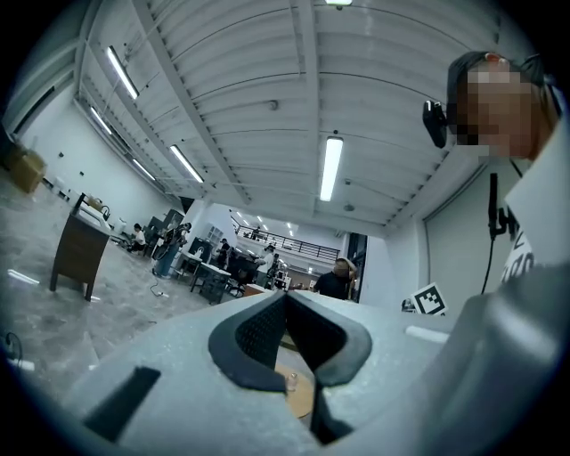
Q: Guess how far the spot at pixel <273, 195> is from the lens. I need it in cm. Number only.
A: 322.7
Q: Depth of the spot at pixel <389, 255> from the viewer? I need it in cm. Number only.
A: 251.2
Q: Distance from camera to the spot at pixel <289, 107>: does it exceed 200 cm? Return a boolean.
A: False
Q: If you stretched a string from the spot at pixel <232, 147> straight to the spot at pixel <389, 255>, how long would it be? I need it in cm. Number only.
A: 391.2
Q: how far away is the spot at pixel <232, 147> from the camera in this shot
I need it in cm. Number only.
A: 216.0
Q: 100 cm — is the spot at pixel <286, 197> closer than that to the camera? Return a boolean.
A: False
